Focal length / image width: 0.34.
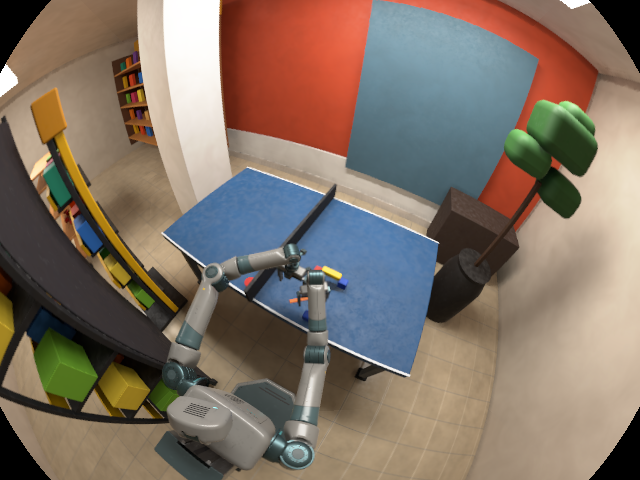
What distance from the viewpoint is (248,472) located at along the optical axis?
2.990 ft

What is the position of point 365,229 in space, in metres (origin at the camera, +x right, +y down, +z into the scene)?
(0.345, -0.080, 1.622)

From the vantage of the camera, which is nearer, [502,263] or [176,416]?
[176,416]

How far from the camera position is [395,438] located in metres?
1.187

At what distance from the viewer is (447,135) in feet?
6.317

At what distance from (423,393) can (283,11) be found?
4.531 m

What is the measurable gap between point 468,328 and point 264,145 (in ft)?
12.796

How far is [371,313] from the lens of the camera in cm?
117.6

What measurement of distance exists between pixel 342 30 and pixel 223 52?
2049mm

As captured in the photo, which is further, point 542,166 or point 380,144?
point 380,144

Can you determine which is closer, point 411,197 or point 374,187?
point 411,197

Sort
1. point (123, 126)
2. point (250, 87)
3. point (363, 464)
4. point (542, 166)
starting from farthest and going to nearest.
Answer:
point (123, 126) → point (250, 87) → point (363, 464) → point (542, 166)

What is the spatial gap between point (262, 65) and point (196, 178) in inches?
76.53

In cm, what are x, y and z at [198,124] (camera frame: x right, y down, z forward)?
(-119.7, -113.8, 169.9)

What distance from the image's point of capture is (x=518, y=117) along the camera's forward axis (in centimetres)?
131.8

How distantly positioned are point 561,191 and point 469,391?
1.932m

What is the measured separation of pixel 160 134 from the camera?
1673mm

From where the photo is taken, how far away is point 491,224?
6.209 ft

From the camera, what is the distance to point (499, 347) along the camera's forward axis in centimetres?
166.9

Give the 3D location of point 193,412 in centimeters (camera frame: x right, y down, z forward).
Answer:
(-27.9, 38.0, 31.3)

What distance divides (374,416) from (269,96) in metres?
4.008

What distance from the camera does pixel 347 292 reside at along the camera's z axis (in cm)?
125.7

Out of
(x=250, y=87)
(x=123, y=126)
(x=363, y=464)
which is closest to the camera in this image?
(x=363, y=464)
